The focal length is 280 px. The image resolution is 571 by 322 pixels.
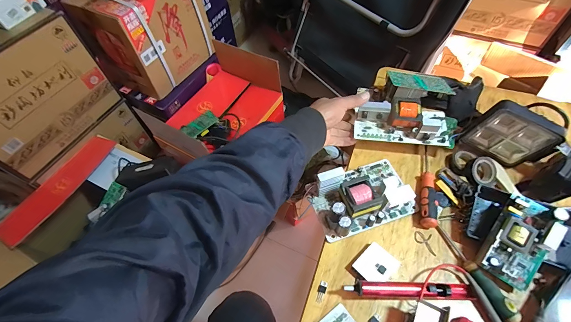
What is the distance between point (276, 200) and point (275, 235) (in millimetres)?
729

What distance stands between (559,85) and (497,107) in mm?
898

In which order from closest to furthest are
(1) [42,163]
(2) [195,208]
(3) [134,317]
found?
(3) [134,317] → (2) [195,208] → (1) [42,163]

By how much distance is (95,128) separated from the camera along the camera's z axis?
3.125ft

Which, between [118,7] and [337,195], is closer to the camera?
[337,195]

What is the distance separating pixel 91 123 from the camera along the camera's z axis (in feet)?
3.056

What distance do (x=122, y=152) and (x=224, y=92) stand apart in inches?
15.99

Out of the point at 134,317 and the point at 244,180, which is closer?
the point at 134,317

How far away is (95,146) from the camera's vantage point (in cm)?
91.7

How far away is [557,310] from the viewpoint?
36.0cm

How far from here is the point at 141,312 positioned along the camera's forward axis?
0.198 metres

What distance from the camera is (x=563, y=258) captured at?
0.414 m

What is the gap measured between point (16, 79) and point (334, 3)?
969 mm

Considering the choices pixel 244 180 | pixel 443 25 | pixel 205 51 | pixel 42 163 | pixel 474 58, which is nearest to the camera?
pixel 244 180

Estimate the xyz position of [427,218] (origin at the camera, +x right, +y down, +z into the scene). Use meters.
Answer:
(0.223, 0.091, 0.443)

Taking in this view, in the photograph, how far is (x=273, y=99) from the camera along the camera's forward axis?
101.6cm

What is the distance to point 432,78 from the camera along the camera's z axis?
58.8cm

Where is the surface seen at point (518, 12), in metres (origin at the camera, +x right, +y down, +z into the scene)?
(0.821, -0.522, 0.992)

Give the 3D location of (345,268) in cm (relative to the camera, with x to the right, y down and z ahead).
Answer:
(9.1, 16.2, 42.8)

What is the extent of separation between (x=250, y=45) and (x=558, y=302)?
170.6cm

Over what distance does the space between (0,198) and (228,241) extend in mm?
1269

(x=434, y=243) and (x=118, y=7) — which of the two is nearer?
(x=434, y=243)

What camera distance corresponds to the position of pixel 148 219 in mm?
239
